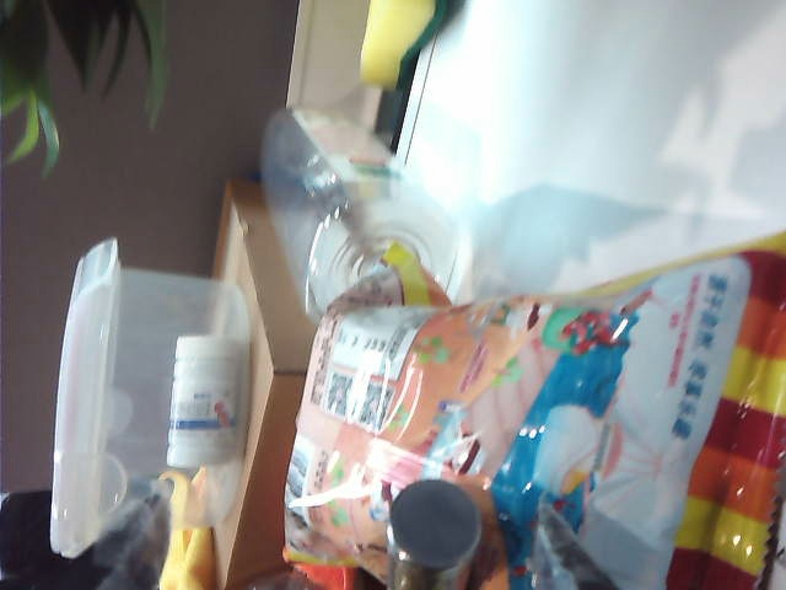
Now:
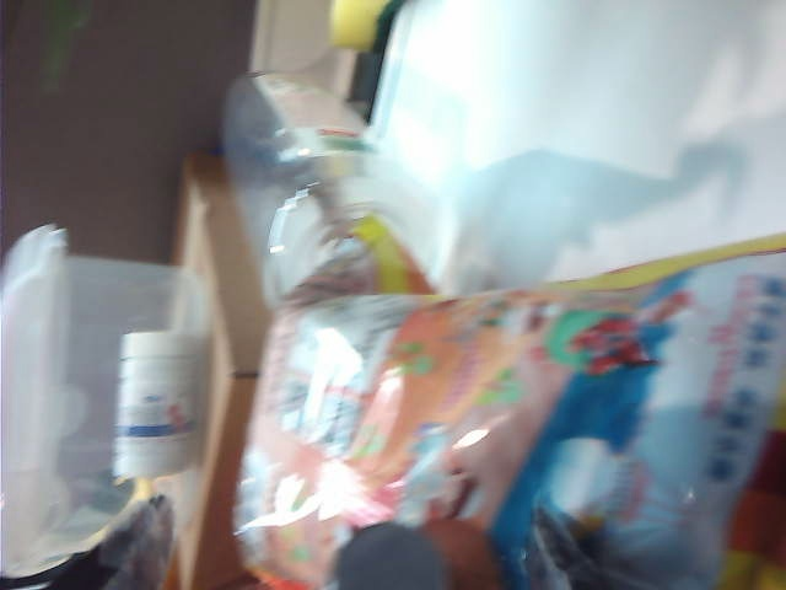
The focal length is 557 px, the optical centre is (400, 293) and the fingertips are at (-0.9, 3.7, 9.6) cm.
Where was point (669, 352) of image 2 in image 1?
[638, 335]
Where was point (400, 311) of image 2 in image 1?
[424, 314]
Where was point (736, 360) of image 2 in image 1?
[691, 341]
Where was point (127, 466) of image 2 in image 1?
[179, 456]
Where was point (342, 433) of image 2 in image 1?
[374, 413]
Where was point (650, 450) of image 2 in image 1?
[624, 414]
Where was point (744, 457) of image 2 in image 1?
[698, 418]
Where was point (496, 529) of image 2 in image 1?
[499, 481]
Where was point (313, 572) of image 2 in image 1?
[350, 534]
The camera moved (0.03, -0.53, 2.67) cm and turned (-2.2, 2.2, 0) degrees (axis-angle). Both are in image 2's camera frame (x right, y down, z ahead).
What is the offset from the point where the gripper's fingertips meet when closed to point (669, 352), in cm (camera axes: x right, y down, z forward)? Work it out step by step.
Match in image 1: (638, 335)
Lens distortion: small
Corrected for the turn = (638, 335) rotated by (2.2, -2.2, 0) degrees = (613, 313)
Shift in x = 613 - 669 = -56 px
Pixels from centre = 613 - 400 = 213 px
Depth = (focal length * move right - pixels from centre * move ahead) / shift = (557 * 0.03 - 213 * 2.67) / (-56) = (16.71 - 568.71) / (-56) = -552 / (-56) = 9.9 cm
Right of the camera = (x - centre x) * depth / focal length = (669 - 400) * 9.9 / 557 = 4.8 cm
Down from the camera = (y - centre y) * depth / focal length = (352 - 293) * 9.9 / 557 = 1.0 cm
Offset = (right, down, depth) - fingertips = (4.8, 1.0, 9.9) - (-0.9, 3.7, 9.6) = (5.7, -2.7, 0.3) cm
Between the fingers? no
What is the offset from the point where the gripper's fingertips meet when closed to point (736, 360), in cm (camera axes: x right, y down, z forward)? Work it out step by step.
Match in image 1: (691, 341)
Lens distortion: small
Corrected for the turn = (691, 341) rotated by (2.2, -2.2, 0) degrees = (664, 319)
Shift in x = 664 - 736 = -72 px
Pixels from centre = 664 - 400 = 264 px
Depth = (focal length * move right - pixels from centre * move ahead) / shift = (557 * 0.03 - 264 * 2.67) / (-72) = (16.71 - 704.88) / (-72) = -688.17 / (-72) = 9.6 cm
Right of the camera = (x - centre x) * depth / focal length = (736 - 400) * 9.6 / 557 = 5.8 cm
Down from the camera = (y - centre y) * depth / focal length = (360 - 293) * 9.6 / 557 = 1.2 cm
Offset = (right, down, depth) - fingertips = (5.8, 1.2, 9.6) - (-0.9, 3.7, 9.6) = (6.7, -2.5, 0.0) cm
Between the fingers? no
